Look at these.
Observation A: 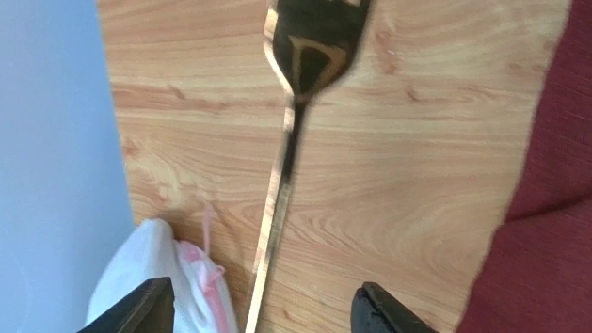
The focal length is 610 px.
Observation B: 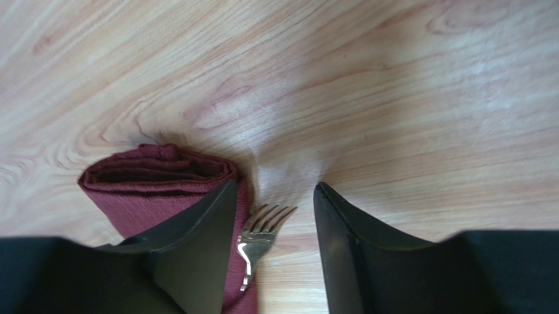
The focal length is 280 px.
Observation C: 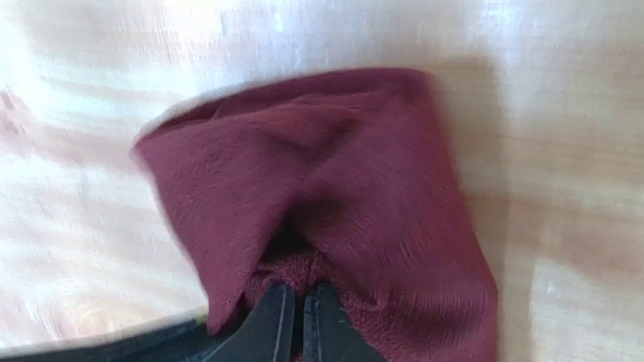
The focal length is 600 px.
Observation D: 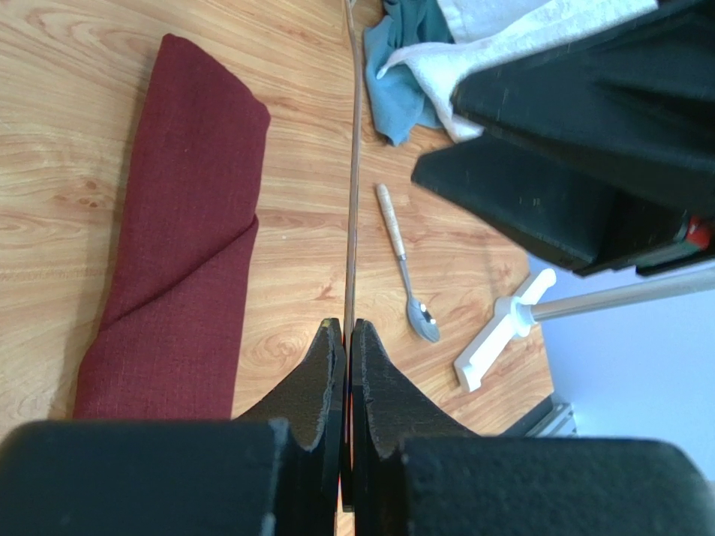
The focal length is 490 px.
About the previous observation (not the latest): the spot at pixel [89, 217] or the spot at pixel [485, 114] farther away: The spot at pixel [89, 217]
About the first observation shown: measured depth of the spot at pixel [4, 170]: 0.57m
